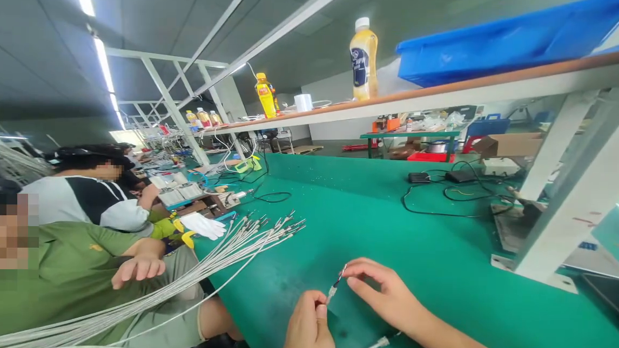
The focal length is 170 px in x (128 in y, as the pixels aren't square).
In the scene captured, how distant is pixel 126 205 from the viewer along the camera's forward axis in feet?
2.837

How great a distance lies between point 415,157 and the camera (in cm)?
276.0

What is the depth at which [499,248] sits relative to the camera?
36.8 cm

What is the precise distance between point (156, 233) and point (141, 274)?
2.580ft

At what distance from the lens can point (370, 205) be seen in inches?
24.25

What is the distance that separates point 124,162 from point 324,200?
1226mm

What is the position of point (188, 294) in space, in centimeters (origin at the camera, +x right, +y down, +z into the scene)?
(-49.8, 65.9, 70.1)

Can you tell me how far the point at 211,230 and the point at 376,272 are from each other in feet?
1.753

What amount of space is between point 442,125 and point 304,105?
2.316m

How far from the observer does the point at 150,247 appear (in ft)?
1.954

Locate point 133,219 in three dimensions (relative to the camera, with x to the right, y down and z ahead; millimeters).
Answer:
(-881, 304, 878)

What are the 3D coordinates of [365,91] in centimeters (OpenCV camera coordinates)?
(14.7, -28.2, 44.0)

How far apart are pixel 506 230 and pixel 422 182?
35.7 centimetres

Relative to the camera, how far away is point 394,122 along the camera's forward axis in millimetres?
2605

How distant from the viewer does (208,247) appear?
1.831 ft

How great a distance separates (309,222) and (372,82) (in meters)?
0.559

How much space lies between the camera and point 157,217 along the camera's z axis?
113.1 cm

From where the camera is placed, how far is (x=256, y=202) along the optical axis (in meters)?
0.778
